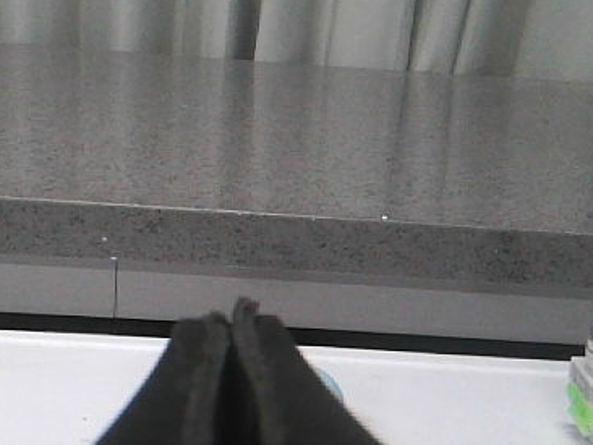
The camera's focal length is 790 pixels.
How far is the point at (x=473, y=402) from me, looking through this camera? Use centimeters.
51.4 centimeters
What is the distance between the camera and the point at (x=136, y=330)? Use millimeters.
550 millimeters
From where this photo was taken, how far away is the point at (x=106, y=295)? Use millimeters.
536 millimeters
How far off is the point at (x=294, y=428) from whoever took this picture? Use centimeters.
8.7 centimeters
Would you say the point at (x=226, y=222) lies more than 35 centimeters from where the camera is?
yes
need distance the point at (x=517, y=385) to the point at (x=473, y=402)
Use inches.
1.7 inches
